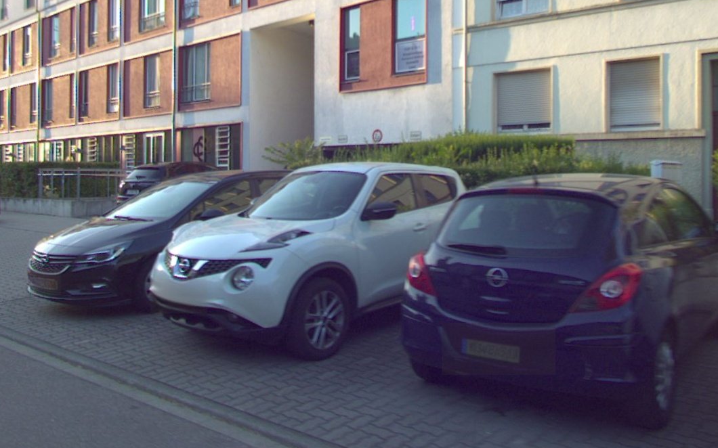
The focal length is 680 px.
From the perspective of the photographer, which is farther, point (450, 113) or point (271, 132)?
point (271, 132)

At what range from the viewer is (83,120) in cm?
3457

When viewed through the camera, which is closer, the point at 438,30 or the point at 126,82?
the point at 438,30

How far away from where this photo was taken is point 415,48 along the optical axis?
19985 millimetres

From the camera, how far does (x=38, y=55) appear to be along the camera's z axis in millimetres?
38166

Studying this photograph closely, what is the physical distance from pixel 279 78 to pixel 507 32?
11.5m

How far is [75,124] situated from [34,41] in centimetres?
758

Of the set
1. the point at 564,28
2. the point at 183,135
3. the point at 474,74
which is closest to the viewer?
the point at 564,28

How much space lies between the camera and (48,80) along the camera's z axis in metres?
37.4

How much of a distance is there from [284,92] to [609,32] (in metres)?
14.2

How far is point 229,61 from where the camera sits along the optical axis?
2601 centimetres

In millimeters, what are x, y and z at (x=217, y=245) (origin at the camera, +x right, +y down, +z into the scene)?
(-1145, 170, 5458)

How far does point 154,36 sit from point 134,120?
4.04m

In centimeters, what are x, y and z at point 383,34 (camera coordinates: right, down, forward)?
(74, -571, 2061)

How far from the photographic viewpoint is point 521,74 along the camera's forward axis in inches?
707

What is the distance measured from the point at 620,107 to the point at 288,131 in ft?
47.3

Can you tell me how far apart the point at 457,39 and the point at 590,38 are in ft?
12.3

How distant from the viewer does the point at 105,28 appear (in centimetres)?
3275

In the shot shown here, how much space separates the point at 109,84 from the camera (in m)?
32.9

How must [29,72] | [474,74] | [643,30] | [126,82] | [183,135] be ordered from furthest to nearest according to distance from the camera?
[29,72] → [126,82] → [183,135] → [474,74] → [643,30]

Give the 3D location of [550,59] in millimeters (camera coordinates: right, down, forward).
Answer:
(4894, -4098, 17227)

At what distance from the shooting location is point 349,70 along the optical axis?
876 inches

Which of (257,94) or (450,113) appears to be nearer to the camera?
(450,113)
